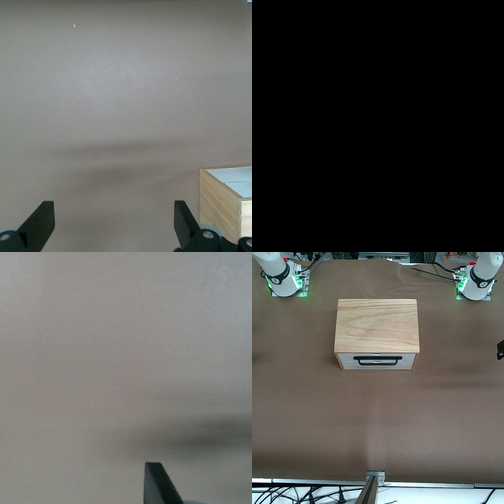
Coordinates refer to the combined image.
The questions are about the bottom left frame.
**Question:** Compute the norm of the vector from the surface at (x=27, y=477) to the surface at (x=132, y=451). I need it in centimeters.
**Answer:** 18.3

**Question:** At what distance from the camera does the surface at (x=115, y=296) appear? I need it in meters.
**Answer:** 0.520

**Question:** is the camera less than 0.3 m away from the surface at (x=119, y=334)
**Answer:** no

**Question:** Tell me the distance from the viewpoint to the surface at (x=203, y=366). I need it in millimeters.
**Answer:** 565

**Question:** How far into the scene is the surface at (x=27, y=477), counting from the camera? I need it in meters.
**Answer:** 0.559

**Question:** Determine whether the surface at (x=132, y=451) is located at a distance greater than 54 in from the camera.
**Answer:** no

